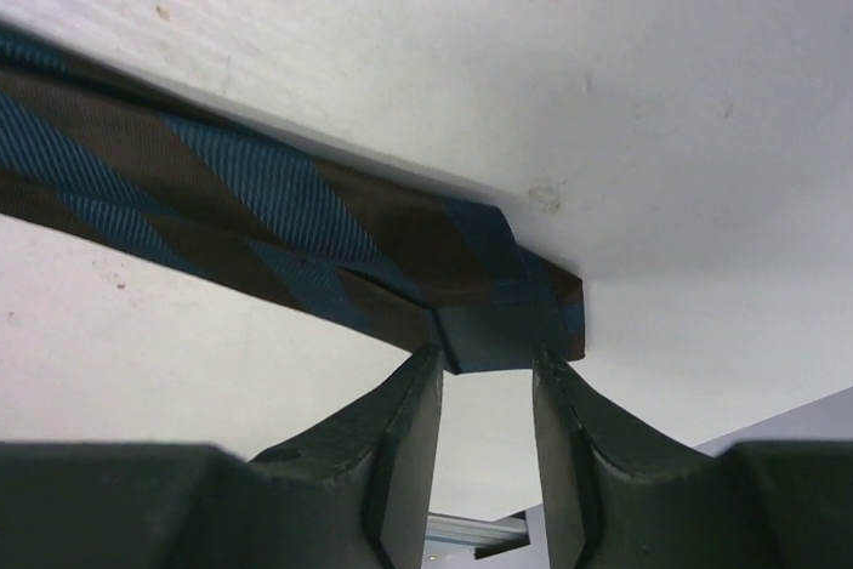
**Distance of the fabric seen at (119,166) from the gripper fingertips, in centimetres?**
Estimated at 10.2 cm.

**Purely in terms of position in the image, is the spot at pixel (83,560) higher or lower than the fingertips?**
The spot at pixel (83,560) is lower in the image.

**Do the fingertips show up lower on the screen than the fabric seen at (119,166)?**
Yes.

